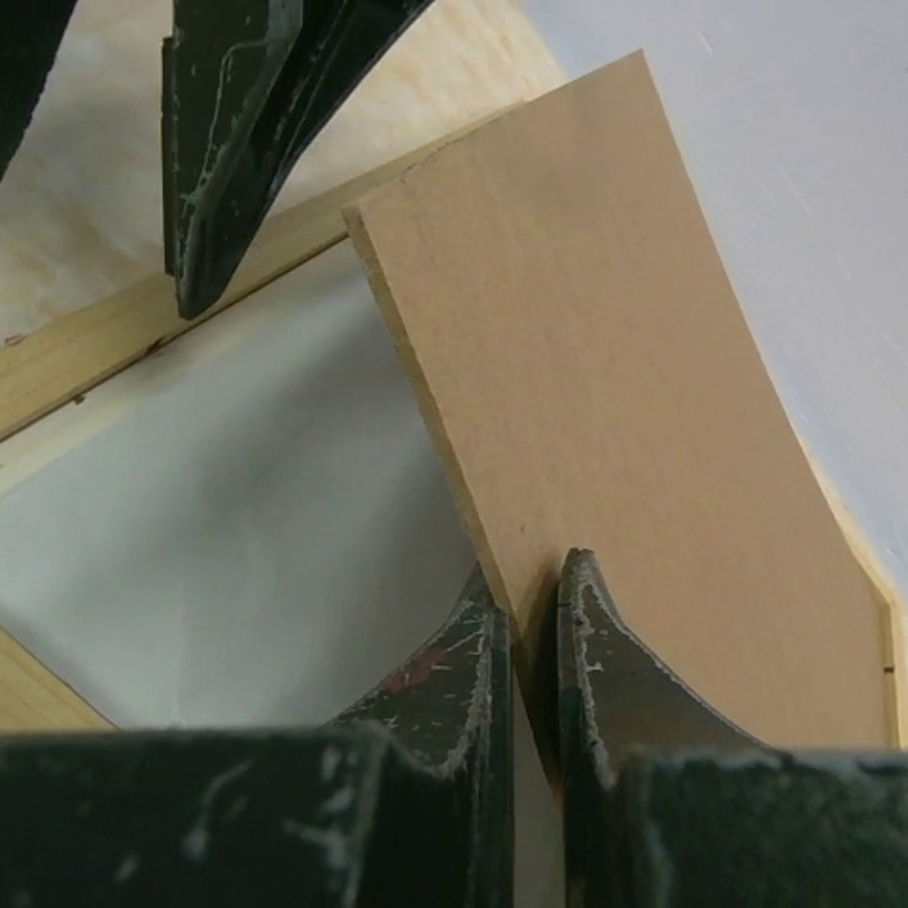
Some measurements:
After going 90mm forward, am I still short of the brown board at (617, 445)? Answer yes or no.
no
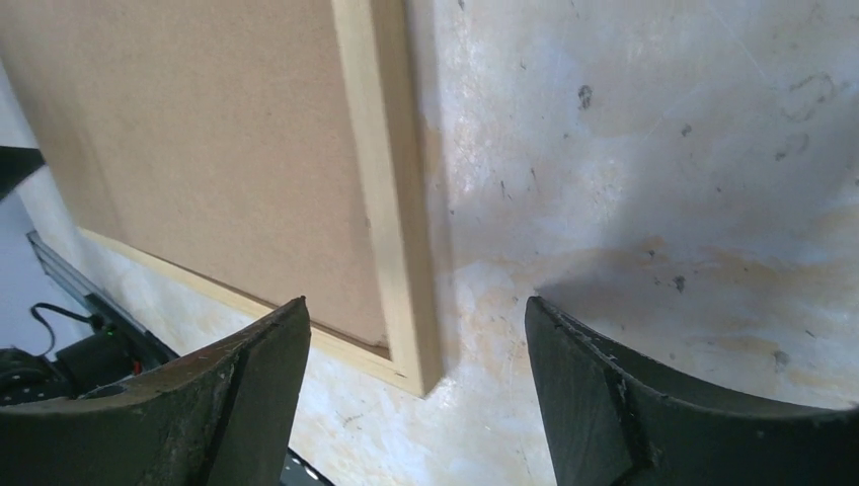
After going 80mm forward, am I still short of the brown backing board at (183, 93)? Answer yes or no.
yes
